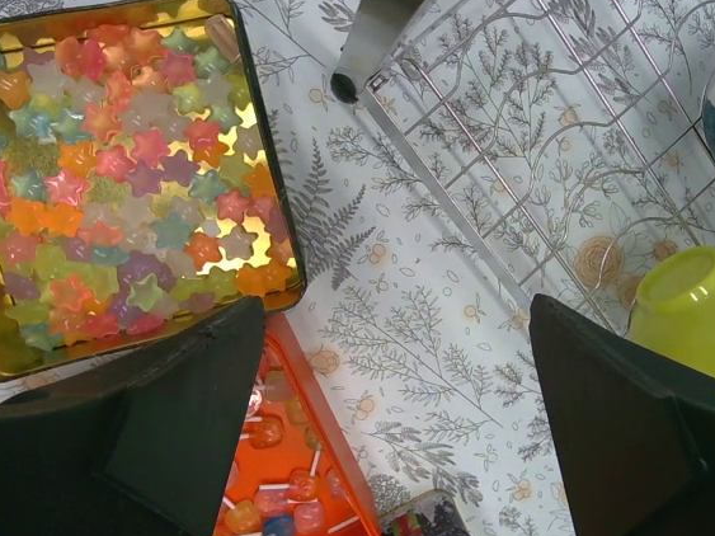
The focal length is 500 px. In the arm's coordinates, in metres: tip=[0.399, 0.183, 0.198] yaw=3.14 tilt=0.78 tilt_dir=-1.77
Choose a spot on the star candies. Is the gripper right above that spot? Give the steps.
Star candies: at (122, 161)
Where the gripper would land: (347, 242)
Gap right in the picture ≈ -0.130 m
Gap up in the picture ≈ 0.051 m
Picture right, in the arm's axes = (cos(yaw), sin(yaw)) = (cos(3.14), sin(3.14)) = (-1.000, 0.002)
Picture up, in the arm's axes = (-sin(yaw), cos(yaw)) = (-0.002, -1.000)
Move = gap right × picture right + gap up × picture up = -0.130 × (-1.000, 0.002) + 0.051 × (-0.002, -1.000) = (0.130, -0.051) m
Target = tip + move = (0.399, 0.183) + (0.130, -0.051) = (0.529, 0.132) m
Distance to move = √(0.130² + (-0.051)²) = 0.140 m
Lined up (within 0.02 m)? 0.140 ≥ 0.02, so no
